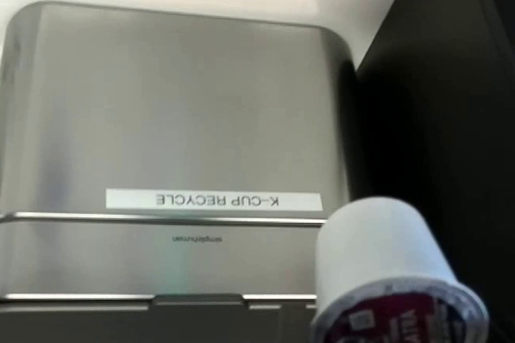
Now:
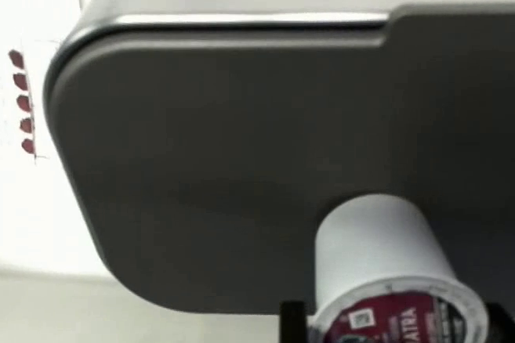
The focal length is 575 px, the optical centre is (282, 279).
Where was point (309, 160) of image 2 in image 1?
[114, 335]
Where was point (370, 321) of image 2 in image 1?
moved
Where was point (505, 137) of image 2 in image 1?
[214, 327]
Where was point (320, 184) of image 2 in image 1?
[122, 340]
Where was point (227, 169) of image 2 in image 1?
[69, 338]
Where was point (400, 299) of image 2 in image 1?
moved
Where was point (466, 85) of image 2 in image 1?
[190, 316]
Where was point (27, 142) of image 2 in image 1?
out of view
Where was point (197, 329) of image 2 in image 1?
hidden
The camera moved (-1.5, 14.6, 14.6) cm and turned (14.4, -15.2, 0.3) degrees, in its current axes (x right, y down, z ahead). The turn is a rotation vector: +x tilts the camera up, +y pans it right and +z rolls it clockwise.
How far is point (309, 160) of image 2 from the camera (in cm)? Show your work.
Same point in image 1: (114, 335)
Lens distortion: small
With the camera's turn undone = (114, 335) rotated by (-14.4, 15.2, -0.3) degrees = (268, 484)
Shift in y = 484 - 160 = 324 px
Pixels from centre = 484 - 279 = 205 px
Depth = (focal length · move down - pixels from centre · move ahead) / shift = (575 · 14.6 - 205 · 14.6) / 324 = (8395 - 2993) / 324 = 5402 / 324 = 16.7 cm
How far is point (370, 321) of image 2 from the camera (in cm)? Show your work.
Same point in image 1: it moved, so can't triangulate
Depth ≈ 15.1 cm
